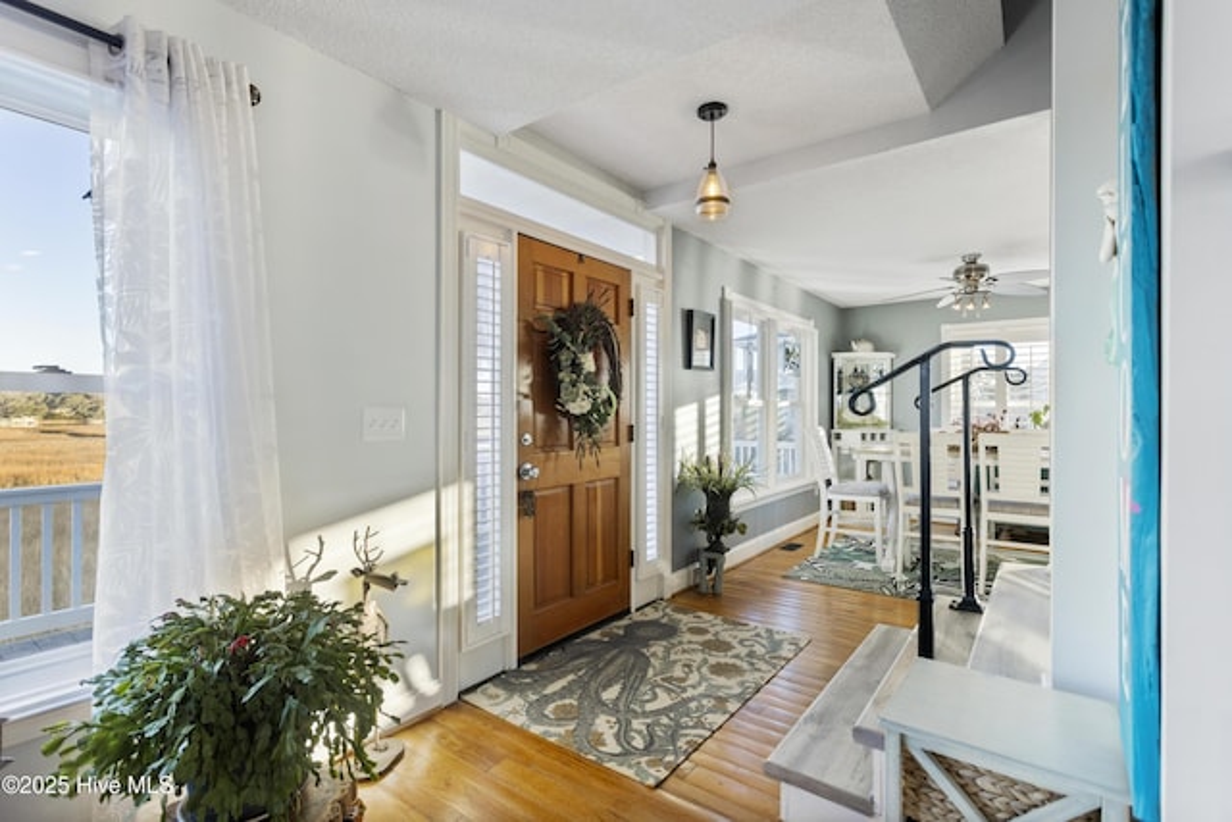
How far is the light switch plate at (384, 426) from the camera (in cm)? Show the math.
Opposite edges: (362, 423), (406, 423)
True size: about 17.1 cm
Size in pixels = 406 - 362 = 44 px
Focal length: about 570 px
Depth = focal length * true size / size in pixels = 570 * 17.1 / 44 = 221.5 cm
